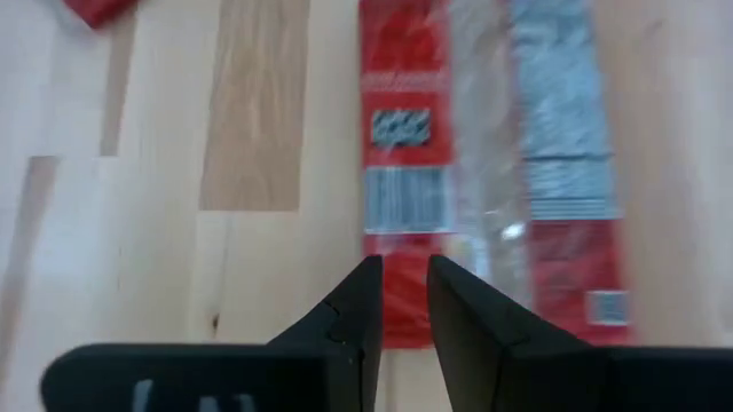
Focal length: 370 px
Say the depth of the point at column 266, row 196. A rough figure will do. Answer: 167 millimetres
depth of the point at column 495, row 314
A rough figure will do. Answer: 70 millimetres
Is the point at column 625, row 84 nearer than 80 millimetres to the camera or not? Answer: No
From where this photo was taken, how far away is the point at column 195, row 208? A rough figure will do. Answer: 167 millimetres
